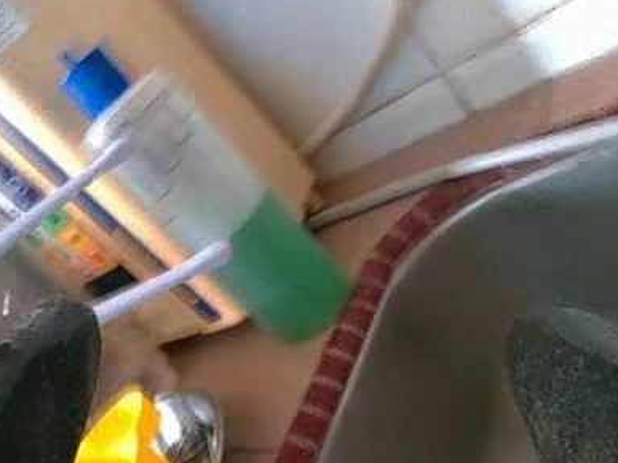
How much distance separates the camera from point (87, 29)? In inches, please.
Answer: ~14.8 in.
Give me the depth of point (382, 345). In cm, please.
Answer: ~37.1 cm.
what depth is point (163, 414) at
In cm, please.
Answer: ~33.7 cm.
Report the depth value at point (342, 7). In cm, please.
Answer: ~44.3 cm.
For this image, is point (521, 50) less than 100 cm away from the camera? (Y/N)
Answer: Y.
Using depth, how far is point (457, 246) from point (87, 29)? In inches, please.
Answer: ~10.1 in.
